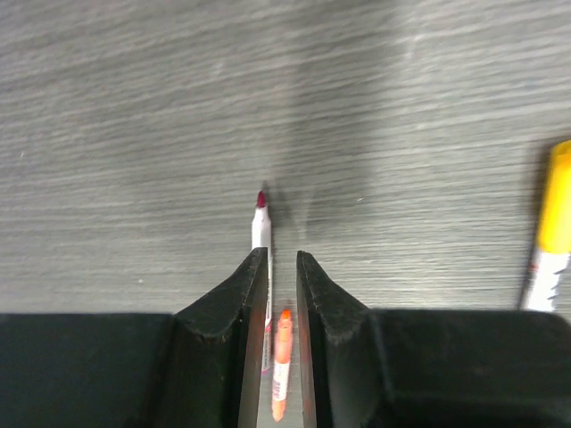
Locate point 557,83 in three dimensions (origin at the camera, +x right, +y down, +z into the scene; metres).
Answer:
(0.081, -0.040, 0.103)

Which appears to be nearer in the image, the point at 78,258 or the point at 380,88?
the point at 380,88

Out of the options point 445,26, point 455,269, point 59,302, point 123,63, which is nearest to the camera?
point 445,26

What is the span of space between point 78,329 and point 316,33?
0.104 m

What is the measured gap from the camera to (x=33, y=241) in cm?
19.4

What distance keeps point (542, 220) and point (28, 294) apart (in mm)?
289

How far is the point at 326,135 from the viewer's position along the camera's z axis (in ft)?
0.413

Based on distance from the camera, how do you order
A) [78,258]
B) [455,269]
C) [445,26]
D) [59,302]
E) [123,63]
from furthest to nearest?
[59,302] > [78,258] > [455,269] > [123,63] > [445,26]

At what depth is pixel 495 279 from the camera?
0.500 ft

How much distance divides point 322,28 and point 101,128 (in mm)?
96

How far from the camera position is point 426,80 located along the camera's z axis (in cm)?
10.9

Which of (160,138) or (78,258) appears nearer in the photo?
(160,138)

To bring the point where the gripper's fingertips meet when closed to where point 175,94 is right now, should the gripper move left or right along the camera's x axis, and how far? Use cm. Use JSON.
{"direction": "left", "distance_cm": 3.8}

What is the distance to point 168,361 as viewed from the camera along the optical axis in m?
0.031

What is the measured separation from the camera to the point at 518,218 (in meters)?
0.132

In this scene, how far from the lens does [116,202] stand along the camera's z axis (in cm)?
16.5

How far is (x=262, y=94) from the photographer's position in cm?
12.1

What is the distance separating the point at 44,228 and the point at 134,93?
10.6 centimetres

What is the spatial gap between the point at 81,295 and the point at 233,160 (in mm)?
153

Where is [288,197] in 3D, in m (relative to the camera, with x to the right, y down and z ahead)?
(0.001, -0.008, 0.146)

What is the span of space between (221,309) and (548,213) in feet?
0.377

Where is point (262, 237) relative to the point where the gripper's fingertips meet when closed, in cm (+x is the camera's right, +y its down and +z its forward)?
(-0.8, -0.7, 0.6)

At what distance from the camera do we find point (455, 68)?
4.16 inches

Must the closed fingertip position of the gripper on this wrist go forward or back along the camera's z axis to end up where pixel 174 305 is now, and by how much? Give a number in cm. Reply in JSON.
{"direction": "forward", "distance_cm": 5.9}

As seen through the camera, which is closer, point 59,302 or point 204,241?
point 204,241

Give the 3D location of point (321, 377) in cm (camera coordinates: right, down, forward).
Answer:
(0.6, 2.8, 6.1)

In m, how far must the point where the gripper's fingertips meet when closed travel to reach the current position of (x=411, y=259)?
0.058
